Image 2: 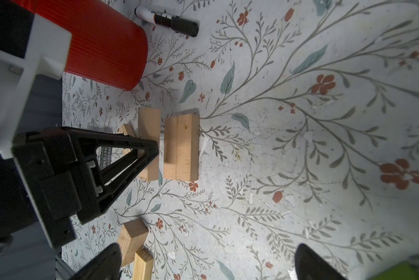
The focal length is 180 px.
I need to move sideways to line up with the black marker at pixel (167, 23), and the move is 2.0 inches to the left.
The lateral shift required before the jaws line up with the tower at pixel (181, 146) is 1.2 inches to the left.
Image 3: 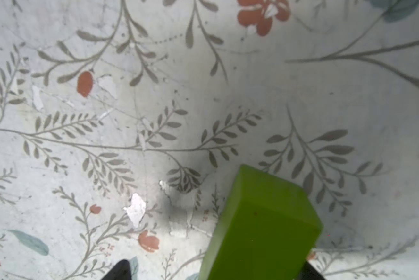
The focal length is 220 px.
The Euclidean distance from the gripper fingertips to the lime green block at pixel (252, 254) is 1.1 inches.
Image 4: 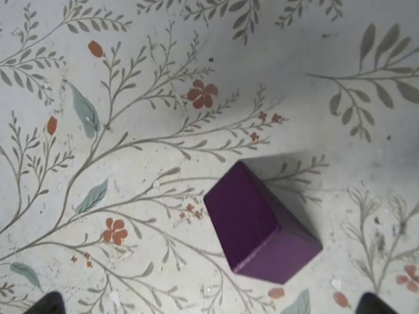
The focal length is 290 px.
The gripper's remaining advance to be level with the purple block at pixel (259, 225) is 1.3 inches.
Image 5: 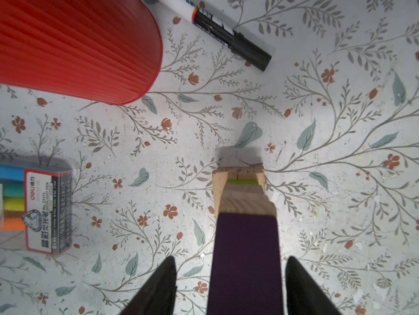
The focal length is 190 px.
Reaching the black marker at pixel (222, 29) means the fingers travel 0.2 inches to the left, 4.2 inches up and 5.8 inches forward.
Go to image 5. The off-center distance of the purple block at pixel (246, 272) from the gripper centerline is 0.3 inches to the right.
